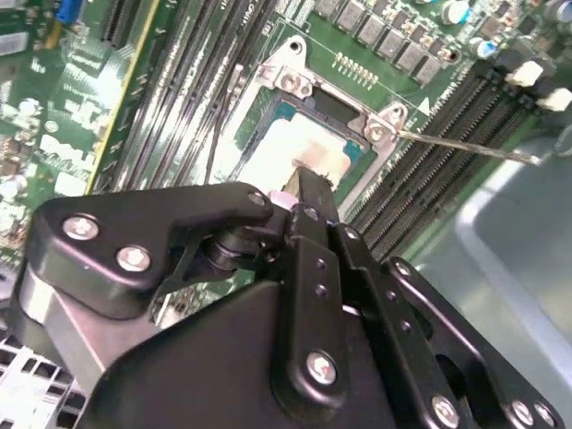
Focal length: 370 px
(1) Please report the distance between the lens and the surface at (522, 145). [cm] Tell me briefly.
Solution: 18.1 cm from the camera.
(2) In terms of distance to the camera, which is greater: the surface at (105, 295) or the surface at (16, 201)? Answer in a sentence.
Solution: I think the surface at (16, 201).
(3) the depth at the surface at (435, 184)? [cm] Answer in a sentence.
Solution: The camera is 19.1 cm from the surface at (435, 184).
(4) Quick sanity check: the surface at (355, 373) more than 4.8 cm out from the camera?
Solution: yes
